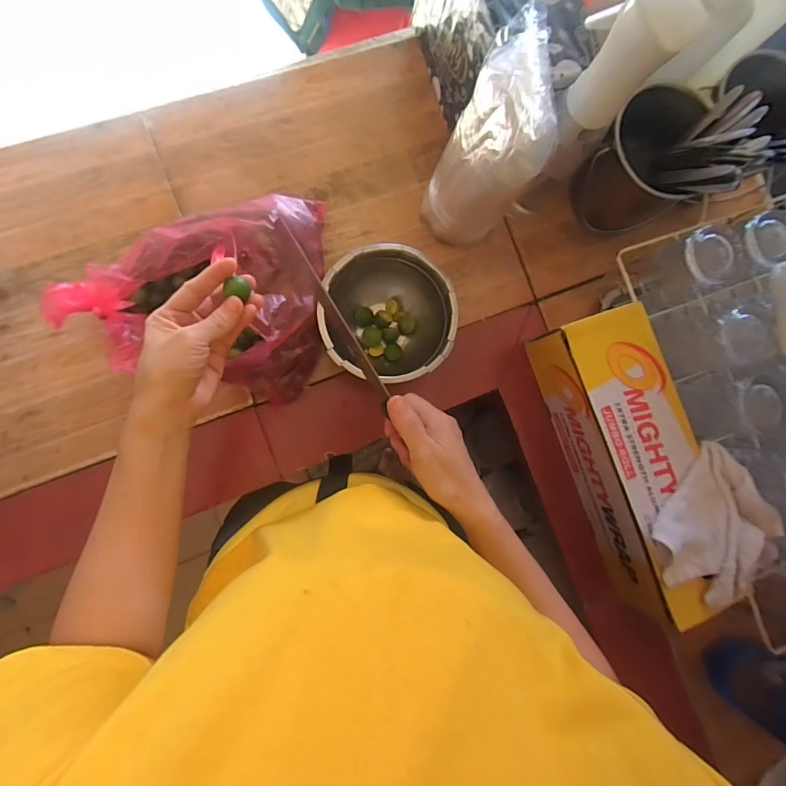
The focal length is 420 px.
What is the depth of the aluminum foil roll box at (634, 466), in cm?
53.1
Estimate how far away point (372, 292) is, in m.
0.473
